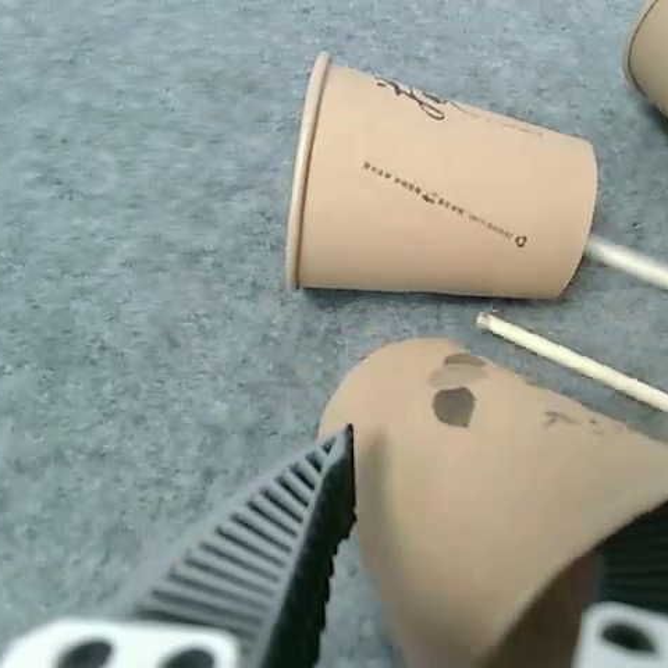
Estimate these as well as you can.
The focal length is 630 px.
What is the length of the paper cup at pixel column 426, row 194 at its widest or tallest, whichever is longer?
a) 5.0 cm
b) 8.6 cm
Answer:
b
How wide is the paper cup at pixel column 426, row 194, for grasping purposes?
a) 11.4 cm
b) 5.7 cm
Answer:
b
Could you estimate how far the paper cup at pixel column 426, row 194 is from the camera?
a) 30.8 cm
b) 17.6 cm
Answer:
b
